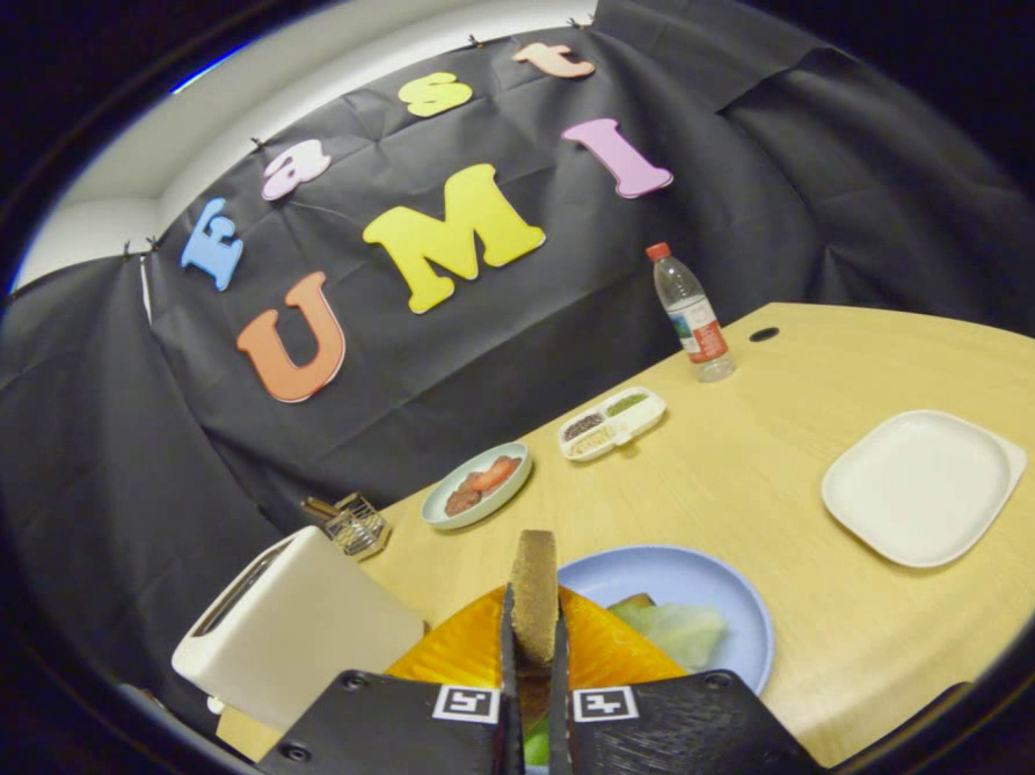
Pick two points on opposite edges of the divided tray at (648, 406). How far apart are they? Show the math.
True size ~ 17.9 cm
Edge pixels: (561, 450), (661, 398)
Apparent size = sqrt((661 - 561)**2 + (450 - 398)**2) = 113 px
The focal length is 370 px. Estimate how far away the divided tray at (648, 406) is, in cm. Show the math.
Depth = focal length * true size / apparent size = 370 * 17.9 / 113 = 58.6 cm
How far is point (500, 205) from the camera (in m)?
0.718
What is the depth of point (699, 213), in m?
0.715
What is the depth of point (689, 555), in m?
0.226
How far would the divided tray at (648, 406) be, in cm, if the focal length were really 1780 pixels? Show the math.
Depth = focal length * true size / apparent size = 1780 * 17.9 / 113 = 282.0 cm
